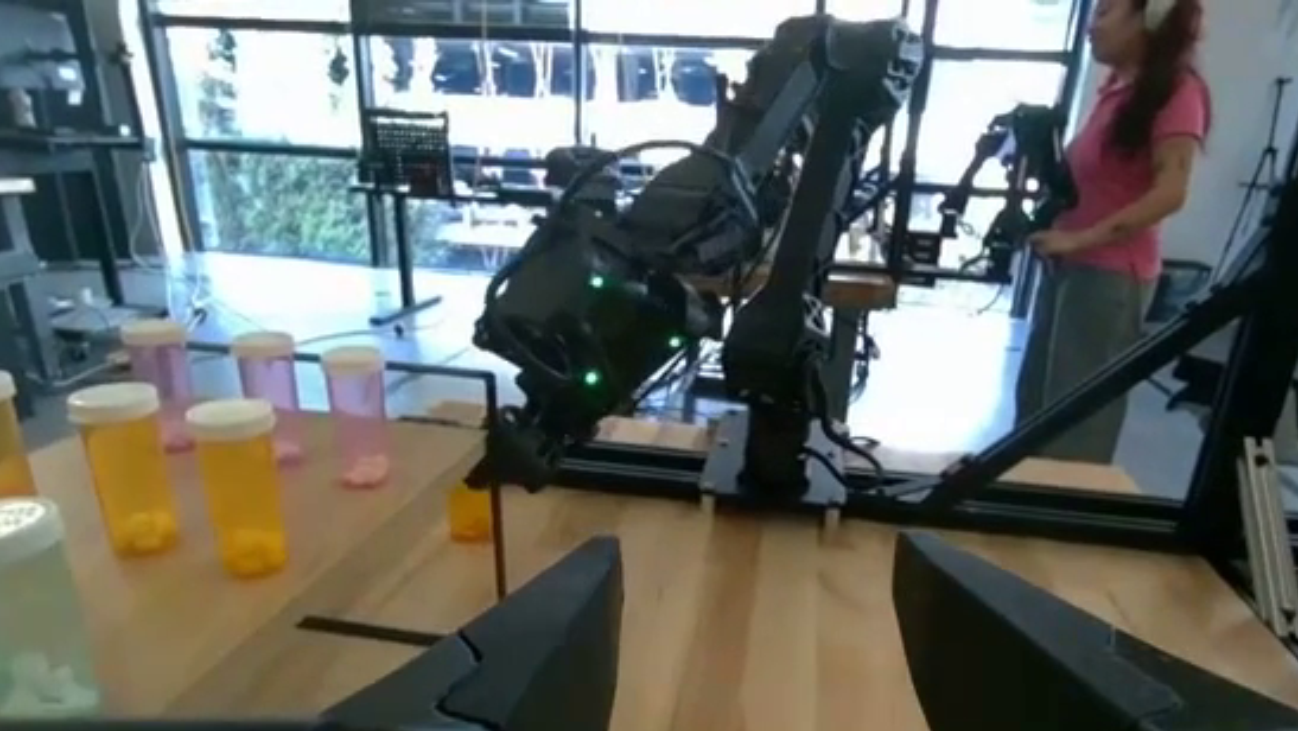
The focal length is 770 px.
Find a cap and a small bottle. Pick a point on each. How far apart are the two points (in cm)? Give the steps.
Cap: pixel (233, 418), depth ≈ 25.7 cm
Small bottle: pixel (112, 411), depth ≈ 26.5 cm
Offset across the image ≈ 4.7 cm
Depth offset = 26.5 - 25.7 = 0.8 cm
Distance = sqrt(offset across the image^2 + depth offset^2) = sqrt(4.7^2 + 0.8^2) = 4.8 cm
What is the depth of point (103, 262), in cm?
356.7
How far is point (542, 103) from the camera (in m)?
3.910
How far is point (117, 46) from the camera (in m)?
3.637
